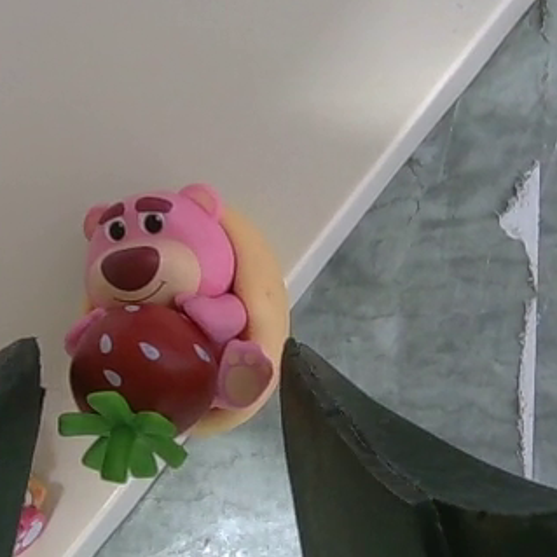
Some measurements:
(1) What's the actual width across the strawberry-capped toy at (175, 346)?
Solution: Close to 4.6 centimetres.
